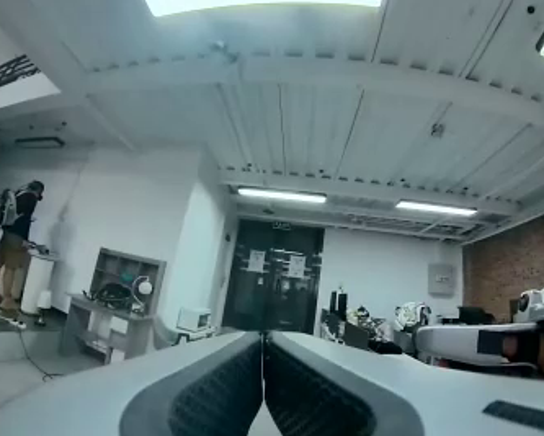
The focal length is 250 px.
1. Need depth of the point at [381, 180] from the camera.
~3.75 metres
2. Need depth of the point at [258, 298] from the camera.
~5.32 metres
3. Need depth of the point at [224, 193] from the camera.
~4.45 metres
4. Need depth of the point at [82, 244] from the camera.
~2.94 metres
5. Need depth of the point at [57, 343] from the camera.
~2.14 metres
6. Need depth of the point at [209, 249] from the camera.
~4.00 metres
